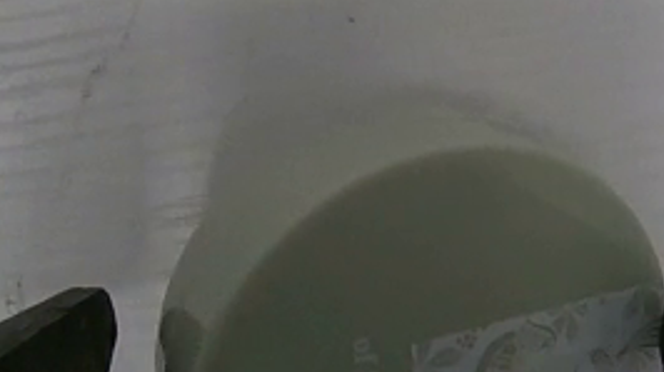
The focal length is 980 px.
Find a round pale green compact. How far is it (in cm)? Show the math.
Pixel: (410, 370)
Endpoints: (161, 364), (657, 364)
Span in the image = 657 - 161 = 496 px
True span ≈ 7.5 cm
Depth = focal length × true span / span in the image = 980 × 7.5 / 496 = 14.8 cm
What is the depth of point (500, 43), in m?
0.16
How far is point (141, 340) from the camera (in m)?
0.17
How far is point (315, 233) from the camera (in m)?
0.13
